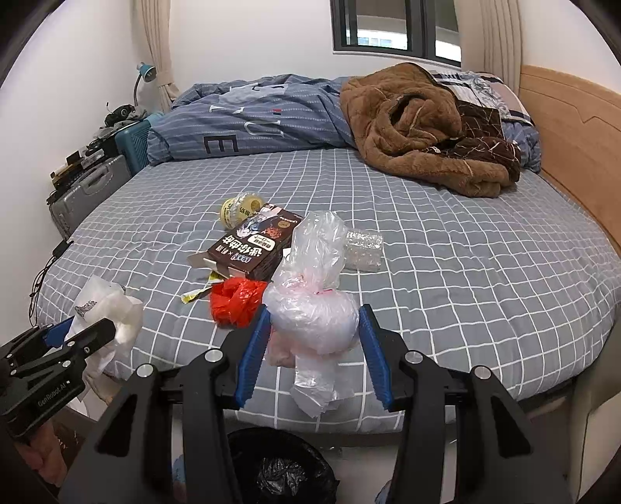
<question>What depth does the camera see the red wrapper at?</question>
<answer>Roughly 26.9 centimeters from the viewpoint.</answer>
<question>Let me know the depth of pixel <409, 282>.</question>
<answer>The depth is 35.2 centimeters.</answer>
<question>Say how far pixel <254, 66> is from pixel <236, 304>.</question>
<answer>They're about 131.8 centimeters apart.</answer>
